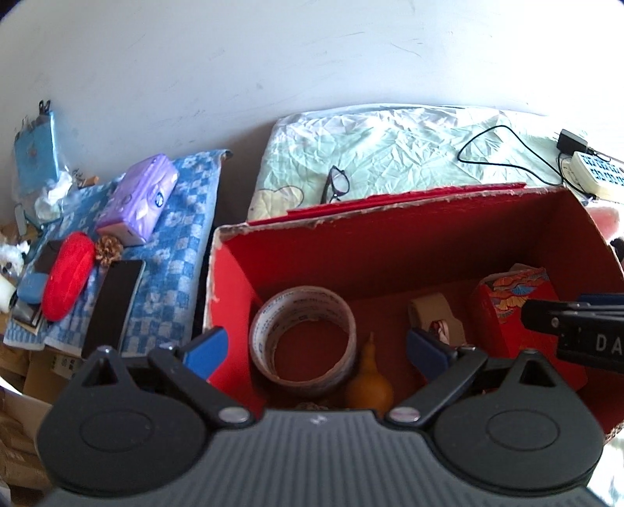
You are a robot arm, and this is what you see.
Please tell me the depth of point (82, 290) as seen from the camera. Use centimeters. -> 35.5
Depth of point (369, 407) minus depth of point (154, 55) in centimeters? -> -20.2
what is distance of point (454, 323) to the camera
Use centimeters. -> 22.5
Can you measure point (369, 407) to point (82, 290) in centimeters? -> 46.2
